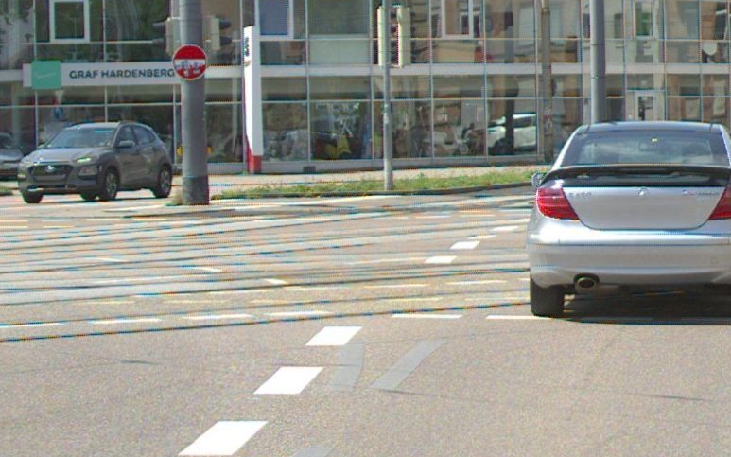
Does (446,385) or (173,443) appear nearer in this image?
(173,443)

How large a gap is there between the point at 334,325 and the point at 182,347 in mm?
1976

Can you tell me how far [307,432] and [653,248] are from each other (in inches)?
256

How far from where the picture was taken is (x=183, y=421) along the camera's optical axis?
1649 cm

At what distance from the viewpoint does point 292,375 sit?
18.7m

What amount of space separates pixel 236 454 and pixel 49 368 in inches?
179

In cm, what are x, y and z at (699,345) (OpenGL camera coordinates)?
(214, -75, -2068)

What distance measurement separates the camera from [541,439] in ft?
50.9

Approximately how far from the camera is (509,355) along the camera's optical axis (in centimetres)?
1993

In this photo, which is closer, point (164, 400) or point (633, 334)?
point (164, 400)

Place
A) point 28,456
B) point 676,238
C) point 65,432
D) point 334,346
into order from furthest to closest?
point 676,238 → point 334,346 → point 65,432 → point 28,456

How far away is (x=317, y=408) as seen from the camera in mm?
17020

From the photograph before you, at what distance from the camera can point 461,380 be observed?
18534mm

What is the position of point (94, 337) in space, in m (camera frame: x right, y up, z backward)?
(-1.76, -0.70, -21.25)

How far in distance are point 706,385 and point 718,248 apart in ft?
12.8

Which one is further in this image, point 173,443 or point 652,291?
point 652,291

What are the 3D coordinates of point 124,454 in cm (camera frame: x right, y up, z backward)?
(-110, -103, -1492)

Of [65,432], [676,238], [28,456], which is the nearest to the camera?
[28,456]

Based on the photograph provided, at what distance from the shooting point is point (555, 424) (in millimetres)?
16214

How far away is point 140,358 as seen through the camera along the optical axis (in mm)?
19821

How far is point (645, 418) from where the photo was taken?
54.2 ft

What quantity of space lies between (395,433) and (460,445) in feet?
1.85

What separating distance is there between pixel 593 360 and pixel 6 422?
461 cm
